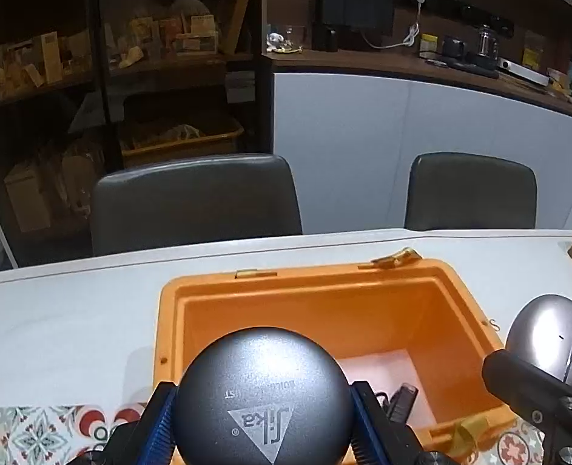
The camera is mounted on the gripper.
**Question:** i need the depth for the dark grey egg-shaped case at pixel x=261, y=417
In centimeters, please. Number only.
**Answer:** 8.5

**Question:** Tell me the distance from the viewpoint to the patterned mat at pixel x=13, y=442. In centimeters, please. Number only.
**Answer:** 29.8

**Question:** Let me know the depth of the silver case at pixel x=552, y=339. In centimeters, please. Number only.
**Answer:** 11.8

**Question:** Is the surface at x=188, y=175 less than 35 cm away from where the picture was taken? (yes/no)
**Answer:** No

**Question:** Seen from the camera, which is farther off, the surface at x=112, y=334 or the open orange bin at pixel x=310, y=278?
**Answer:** surface at x=112, y=334

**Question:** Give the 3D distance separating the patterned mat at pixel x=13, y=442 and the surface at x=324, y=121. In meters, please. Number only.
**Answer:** 0.945

